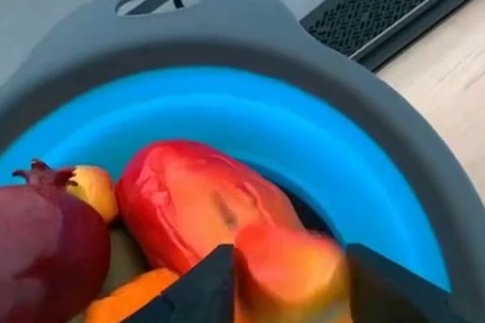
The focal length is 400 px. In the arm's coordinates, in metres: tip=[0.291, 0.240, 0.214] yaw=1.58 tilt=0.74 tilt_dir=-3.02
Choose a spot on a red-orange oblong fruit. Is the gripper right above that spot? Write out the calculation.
Red-orange oblong fruit: pixel (224, 227)
Where the gripper would land: (287, 257)
Gap right in the picture: about -0.021 m
Gap up in the picture: about 0.015 m
Picture right, in the arm's axes = (cos(yaw), sin(yaw)) = (cos(1.58), sin(1.58)) = (-0.009, 1.000)
Picture up, in the arm's axes = (-sin(yaw), cos(yaw)) = (-1.000, -0.009)
Move = gap right * picture right + gap up * picture up = -0.021 * (-0.009, 1.000) + 0.015 * (-1.000, -0.009) = (-0.015, -0.021) m
Goal = tip + move = (0.291, 0.240) + (-0.015, -0.021) = (0.276, 0.219) m
Distance to move = sqrt((-0.015)^2 + (-0.021)^2) = 0.026 m
Lined up (within 0.02 m)? 0.026 >= 0.02, so no
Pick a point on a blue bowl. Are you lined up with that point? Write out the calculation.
Blue bowl: pixel (395, 147)
Where the gripper would land: (287, 257)
Gap right in the picture: about 0.035 m
Gap up in the picture: about 0.035 m
Picture right, in the arm's axes = (cos(yaw), sin(yaw)) = (cos(1.58), sin(1.58)) = (-0.009, 1.000)
Picture up, in the arm's axes = (-sin(yaw), cos(yaw)) = (-1.000, -0.009)
Move = gap right * picture right + gap up * picture up = 0.035 * (-0.009, 1.000) + 0.035 * (-1.000, -0.009) = (-0.035, 0.035) m
Goal = tip + move = (0.291, 0.240) + (-0.035, 0.035) = (0.256, 0.275) m
Distance to move = sqrt((-0.035)^2 + 0.035^2) = 0.049 m
Lined up (within 0.02 m)? 0.049 >= 0.02, so no
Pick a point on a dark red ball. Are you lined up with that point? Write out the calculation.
Dark red ball: pixel (27, 258)
Where the gripper would land: (287, 257)
Gap right in the picture: about -0.074 m
Gap up in the picture: about 0.001 m
Picture right, in the arm's axes = (cos(yaw), sin(yaw)) = (cos(1.58), sin(1.58)) = (-0.009, 1.000)
Picture up, in the arm's axes = (-sin(yaw), cos(yaw)) = (-1.000, -0.009)
Move = gap right * picture right + gap up * picture up = -0.074 * (-0.009, 1.000) + 0.001 * (-1.000, -0.009) = (0.000, -0.074) m
Goal = tip + move = (0.291, 0.240) + (0.000, -0.074) = (0.291, 0.166) m
Distance to move = sqrt(0.000^2 + (-0.074)^2) = 0.074 m
Lined up (within 0.02 m)? 0.074 >= 0.02, so no
